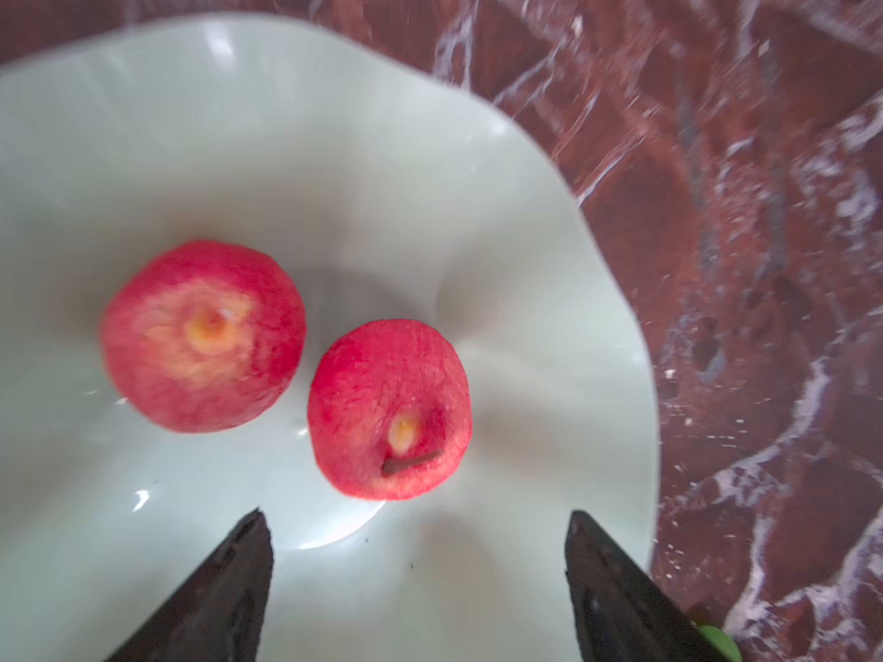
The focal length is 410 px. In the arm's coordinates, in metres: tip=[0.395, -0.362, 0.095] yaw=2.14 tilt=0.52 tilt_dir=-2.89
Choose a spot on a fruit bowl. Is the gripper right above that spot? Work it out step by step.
Fruit bowl: at (26, 149)
Where the gripper would land: (396, 486)
Gap right in the picture ≈ -0.094 m
Gap up in the picture ≈ 0.087 m
Picture right, in the arm's axes = (cos(yaw), sin(yaw)) = (cos(2.14), sin(2.14)) = (-0.539, 0.842)
Picture up, in the arm's axes = (-sin(yaw), cos(yaw)) = (-0.842, -0.539)
Move = gap right · picture right + gap up · picture up = -0.094 · (-0.539, 0.842) + 0.087 · (-0.842, -0.539) = (-0.023, -0.126) m
New position = tip + move = (0.395, -0.362) + (-0.023, -0.126) = (0.372, -0.488) m
Length of the move = √((-0.023)² + (-0.126)²) = 0.128 m
Lined up (within 0.02 m)? 0.128 ≥ 0.02, so no
